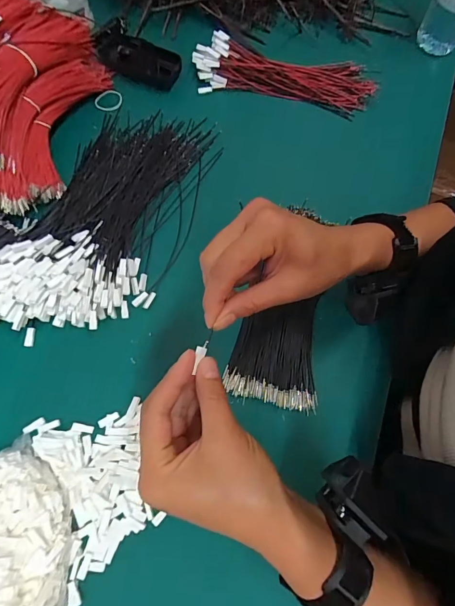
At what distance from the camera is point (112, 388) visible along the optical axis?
0.414 m

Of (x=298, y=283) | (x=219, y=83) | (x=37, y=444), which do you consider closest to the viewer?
(x=298, y=283)

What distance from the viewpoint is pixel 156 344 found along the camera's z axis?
43.0 cm

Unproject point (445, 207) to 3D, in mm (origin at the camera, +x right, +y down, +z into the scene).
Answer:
(219, -96, 352)

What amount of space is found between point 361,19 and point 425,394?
58.4 centimetres

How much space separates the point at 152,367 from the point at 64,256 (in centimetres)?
14.8

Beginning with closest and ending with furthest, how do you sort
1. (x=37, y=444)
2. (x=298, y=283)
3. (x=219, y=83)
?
(x=298, y=283)
(x=37, y=444)
(x=219, y=83)

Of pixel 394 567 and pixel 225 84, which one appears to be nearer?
pixel 394 567

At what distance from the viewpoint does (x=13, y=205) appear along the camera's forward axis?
17.84 inches

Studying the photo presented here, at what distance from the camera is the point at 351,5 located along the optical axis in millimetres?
565

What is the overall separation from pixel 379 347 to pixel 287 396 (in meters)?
0.114

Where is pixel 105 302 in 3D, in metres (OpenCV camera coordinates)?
(-0.122, -0.002, 0.415)

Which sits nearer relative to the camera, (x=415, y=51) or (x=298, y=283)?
(x=298, y=283)

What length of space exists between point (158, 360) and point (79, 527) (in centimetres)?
16.2

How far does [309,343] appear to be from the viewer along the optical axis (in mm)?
408

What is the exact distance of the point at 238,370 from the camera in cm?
40.1

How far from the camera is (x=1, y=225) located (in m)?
0.447

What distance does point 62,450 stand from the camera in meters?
0.387

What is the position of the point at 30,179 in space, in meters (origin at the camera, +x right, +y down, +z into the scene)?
(-0.222, -0.143, 0.468)

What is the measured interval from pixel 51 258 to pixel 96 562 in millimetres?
289

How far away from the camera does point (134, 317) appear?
43.6 centimetres

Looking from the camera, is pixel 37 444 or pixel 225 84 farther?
pixel 225 84

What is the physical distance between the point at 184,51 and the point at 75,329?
1.340ft
